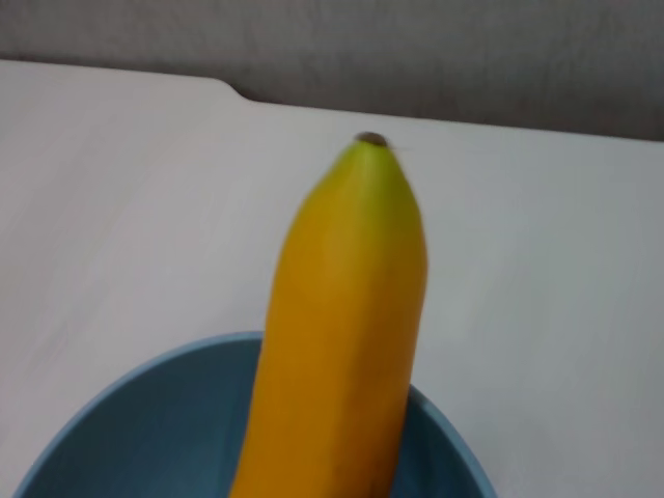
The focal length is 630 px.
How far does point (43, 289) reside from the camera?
15.71 inches

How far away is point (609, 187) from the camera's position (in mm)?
367

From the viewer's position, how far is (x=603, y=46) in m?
0.393

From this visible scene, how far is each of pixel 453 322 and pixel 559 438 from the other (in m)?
0.075

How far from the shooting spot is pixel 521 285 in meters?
0.339

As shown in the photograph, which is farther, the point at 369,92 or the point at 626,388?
the point at 369,92

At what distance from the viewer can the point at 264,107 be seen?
18.40 inches

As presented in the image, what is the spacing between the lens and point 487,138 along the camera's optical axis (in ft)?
1.343

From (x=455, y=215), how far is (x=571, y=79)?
13.1 cm

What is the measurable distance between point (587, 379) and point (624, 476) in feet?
0.152

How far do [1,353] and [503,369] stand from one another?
0.941 feet

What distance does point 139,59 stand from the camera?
51.9 cm

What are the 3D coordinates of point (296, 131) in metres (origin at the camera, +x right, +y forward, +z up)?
(-0.030, 0.445, 0.085)

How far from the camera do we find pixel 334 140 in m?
0.433

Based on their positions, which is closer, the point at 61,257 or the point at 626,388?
the point at 626,388

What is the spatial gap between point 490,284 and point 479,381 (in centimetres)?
5.8

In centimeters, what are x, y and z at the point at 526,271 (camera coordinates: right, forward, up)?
(10.2, 34.4, -1.1)

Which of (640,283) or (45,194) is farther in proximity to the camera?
(45,194)

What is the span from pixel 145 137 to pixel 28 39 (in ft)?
0.542

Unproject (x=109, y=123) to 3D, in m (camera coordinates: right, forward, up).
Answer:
(-0.177, 0.489, 0.098)

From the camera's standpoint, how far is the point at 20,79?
550 mm
